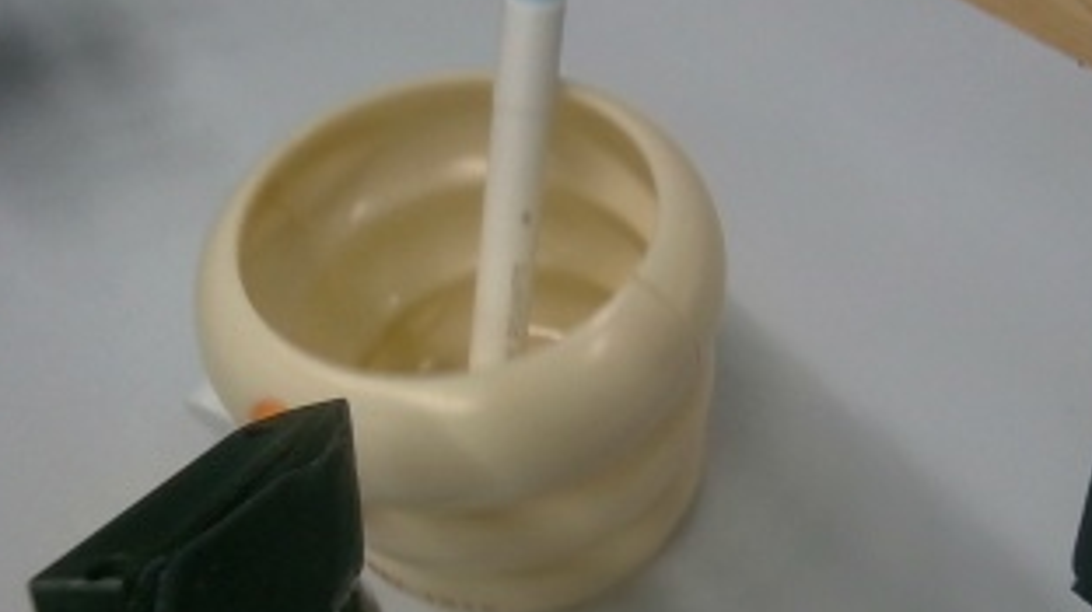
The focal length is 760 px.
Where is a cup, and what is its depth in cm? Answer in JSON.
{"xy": [530, 456], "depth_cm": 12.7}
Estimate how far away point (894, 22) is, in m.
0.34
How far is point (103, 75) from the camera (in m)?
0.33
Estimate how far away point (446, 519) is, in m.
0.14
